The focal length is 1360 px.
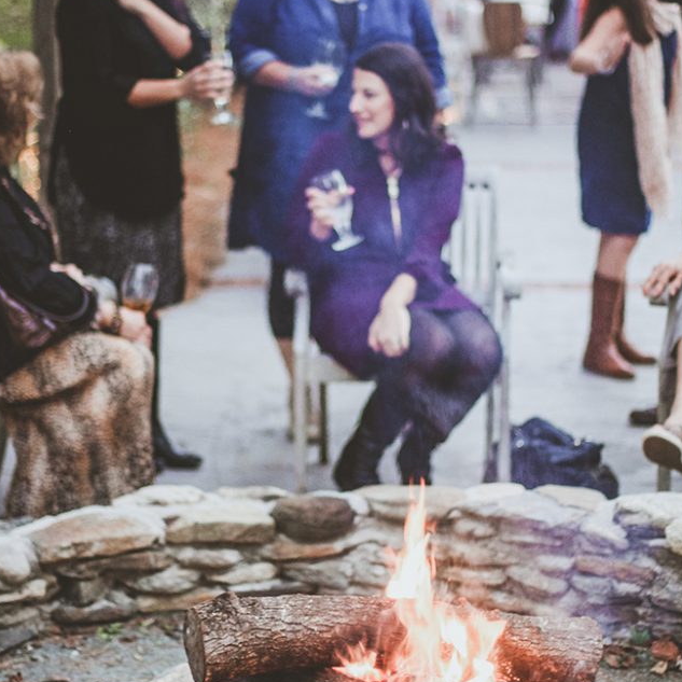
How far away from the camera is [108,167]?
4.26 meters

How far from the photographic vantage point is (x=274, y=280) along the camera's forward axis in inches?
184

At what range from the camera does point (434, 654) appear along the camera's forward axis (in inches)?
107

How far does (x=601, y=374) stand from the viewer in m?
5.52

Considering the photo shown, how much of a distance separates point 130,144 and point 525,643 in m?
2.18

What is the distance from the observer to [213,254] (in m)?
7.96

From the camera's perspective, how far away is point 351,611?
2.79 meters

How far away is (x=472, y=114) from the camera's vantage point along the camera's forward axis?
42.0ft

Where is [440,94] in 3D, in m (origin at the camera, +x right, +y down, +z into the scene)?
(0.34, -0.84, 4.66)

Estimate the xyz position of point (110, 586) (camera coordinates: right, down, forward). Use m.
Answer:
(-0.61, 0.65, 3.59)

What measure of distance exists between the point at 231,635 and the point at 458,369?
1.62 metres

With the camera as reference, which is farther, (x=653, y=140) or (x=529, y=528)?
(x=653, y=140)

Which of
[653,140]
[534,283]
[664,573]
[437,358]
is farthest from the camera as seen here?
[534,283]

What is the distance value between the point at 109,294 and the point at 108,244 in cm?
29

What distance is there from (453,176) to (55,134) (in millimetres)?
1265

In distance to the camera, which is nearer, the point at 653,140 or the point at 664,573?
the point at 664,573

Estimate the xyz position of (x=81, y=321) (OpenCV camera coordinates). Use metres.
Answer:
(-0.71, -0.05, 3.74)

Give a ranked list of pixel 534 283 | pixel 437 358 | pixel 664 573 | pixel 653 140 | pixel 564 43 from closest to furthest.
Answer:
pixel 664 573
pixel 437 358
pixel 653 140
pixel 534 283
pixel 564 43

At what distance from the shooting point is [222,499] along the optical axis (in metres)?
3.74

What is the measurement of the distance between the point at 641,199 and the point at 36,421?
2.63 m

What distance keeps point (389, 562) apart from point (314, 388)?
1522mm

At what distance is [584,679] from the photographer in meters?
2.81

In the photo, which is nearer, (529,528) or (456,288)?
(529,528)
